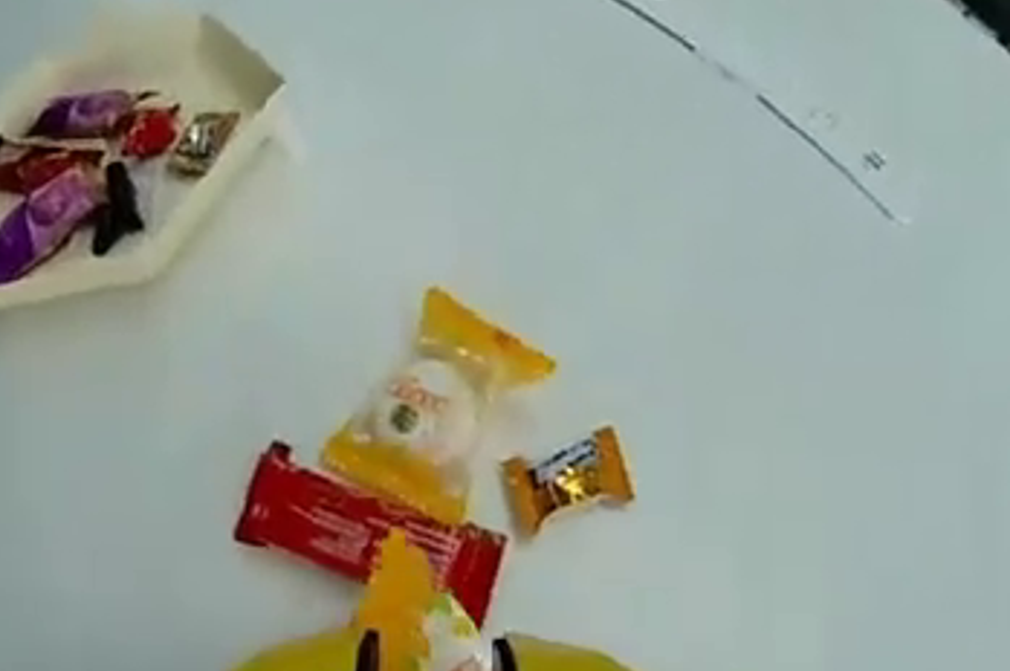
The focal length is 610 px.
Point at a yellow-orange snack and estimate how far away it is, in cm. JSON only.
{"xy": [409, 441], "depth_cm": 19.5}
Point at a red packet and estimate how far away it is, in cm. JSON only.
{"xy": [299, 513], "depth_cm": 18.7}
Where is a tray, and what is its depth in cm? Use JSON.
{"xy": [183, 56], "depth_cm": 31.5}
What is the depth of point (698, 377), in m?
0.226
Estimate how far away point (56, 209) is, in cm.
23.5
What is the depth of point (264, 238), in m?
0.256
